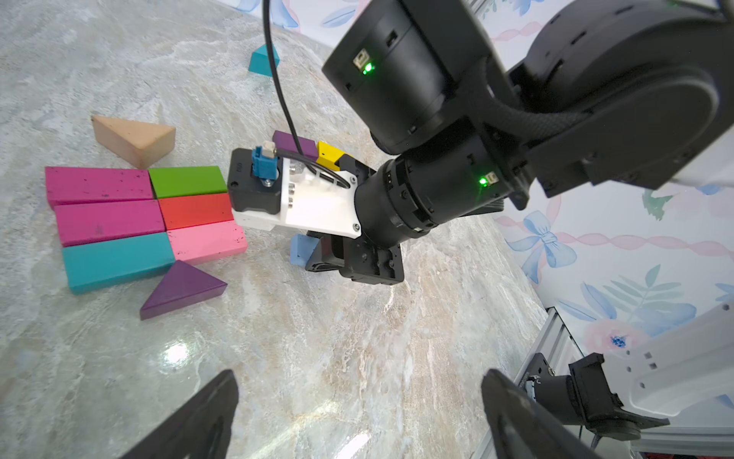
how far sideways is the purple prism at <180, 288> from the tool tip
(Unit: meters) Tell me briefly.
About 0.136m left.
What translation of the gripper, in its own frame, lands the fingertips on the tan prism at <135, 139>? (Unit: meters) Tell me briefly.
Roughly 0.195m left, 0.056m up and 0.169m forward.
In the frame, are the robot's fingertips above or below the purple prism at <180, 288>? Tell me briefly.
In the frame, the robot's fingertips are below the purple prism at <180, 288>.
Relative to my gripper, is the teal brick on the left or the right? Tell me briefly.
The teal brick? left.
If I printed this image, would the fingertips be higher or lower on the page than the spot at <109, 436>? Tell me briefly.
In the image, the fingertips appear higher than the spot at <109, 436>.
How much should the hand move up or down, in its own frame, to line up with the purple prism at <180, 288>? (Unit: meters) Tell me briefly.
Go 0.034m down.
